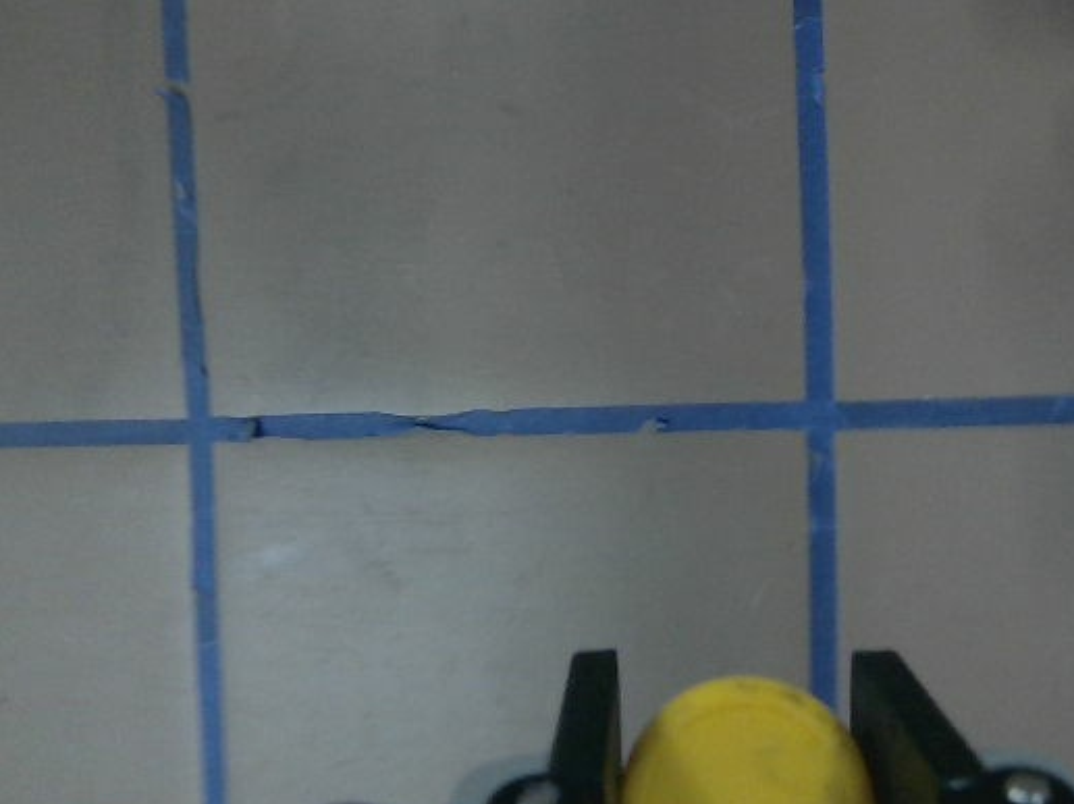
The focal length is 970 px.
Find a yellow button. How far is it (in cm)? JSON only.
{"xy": [742, 771], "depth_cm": 13.9}
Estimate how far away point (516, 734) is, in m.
0.37
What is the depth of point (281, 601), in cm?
37.6
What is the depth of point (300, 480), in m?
0.37
